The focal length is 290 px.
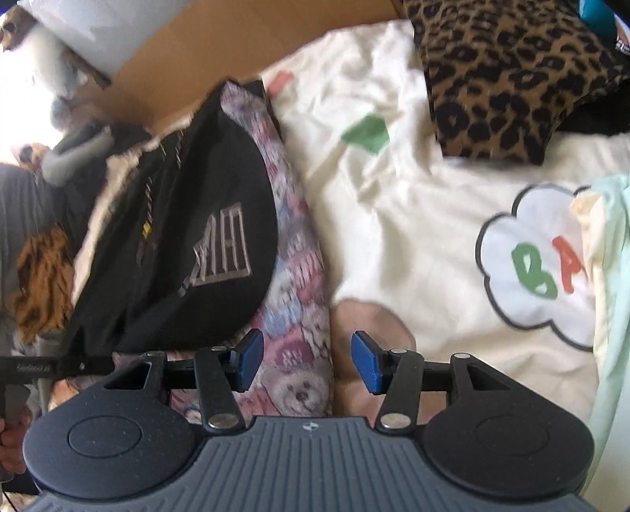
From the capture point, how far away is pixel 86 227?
1.925 ft

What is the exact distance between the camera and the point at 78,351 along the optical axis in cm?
29.4

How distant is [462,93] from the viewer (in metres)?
0.169

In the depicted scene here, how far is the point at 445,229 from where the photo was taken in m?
0.191

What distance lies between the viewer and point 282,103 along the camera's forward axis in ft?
1.172

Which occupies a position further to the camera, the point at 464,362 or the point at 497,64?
the point at 497,64

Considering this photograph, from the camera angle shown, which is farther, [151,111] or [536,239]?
[151,111]

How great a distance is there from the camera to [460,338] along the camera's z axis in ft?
0.527

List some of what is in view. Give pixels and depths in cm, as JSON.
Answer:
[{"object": "leopard-print garment", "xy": [508, 75], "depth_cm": 15.1}]

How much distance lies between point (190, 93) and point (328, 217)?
64.0 centimetres

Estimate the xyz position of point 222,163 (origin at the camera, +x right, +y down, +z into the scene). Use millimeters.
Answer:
(-112, -130, 338)

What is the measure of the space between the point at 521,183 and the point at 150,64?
799 mm

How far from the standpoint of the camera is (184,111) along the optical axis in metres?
0.634

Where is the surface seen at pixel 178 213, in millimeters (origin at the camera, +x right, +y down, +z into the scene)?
(-173, -70, 349)

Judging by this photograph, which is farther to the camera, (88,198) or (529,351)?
(88,198)

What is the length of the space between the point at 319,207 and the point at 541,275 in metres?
0.185

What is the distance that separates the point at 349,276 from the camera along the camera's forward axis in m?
0.210

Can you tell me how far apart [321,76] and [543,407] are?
40.6 cm
